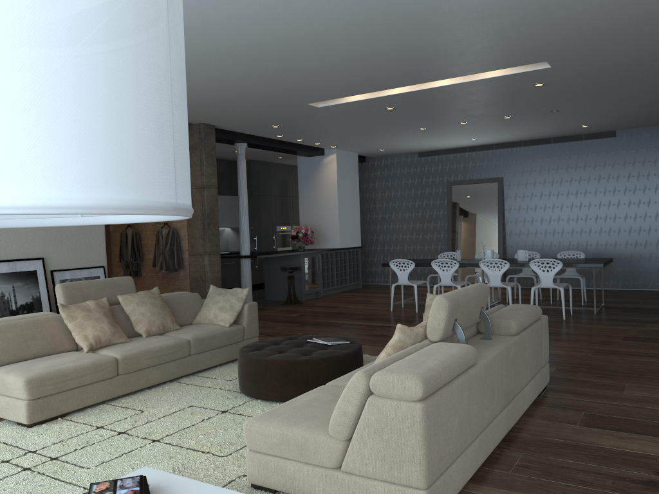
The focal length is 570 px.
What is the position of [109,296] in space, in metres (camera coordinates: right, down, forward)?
(-2.06, 0.47, 5.35)

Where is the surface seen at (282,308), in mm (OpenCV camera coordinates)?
(-818, 1063, 9870)

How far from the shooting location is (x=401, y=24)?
4.69 meters

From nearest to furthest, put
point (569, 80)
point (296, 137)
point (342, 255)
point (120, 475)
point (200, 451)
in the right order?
point (120, 475) < point (200, 451) < point (569, 80) < point (296, 137) < point (342, 255)

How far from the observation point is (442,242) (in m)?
12.6

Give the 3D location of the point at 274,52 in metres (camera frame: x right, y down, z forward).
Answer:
(-0.51, -1.81, 5.31)

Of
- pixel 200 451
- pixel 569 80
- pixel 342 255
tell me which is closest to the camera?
pixel 200 451

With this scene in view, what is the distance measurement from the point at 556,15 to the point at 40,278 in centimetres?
575

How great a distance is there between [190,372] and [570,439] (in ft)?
10.8

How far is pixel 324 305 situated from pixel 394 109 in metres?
3.71

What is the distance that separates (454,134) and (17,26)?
408 inches

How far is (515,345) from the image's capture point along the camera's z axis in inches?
144

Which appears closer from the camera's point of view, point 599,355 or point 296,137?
point 599,355

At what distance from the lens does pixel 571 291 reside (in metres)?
8.05

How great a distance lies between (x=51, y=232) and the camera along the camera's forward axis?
255 inches

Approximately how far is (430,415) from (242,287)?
785cm

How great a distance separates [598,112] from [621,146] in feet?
7.33

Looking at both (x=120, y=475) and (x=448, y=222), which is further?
(x=448, y=222)

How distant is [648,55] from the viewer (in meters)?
5.86

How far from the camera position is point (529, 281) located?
11642mm

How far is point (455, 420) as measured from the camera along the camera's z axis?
8.85 feet

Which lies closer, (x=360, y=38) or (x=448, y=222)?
(x=360, y=38)

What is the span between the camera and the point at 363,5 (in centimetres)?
427
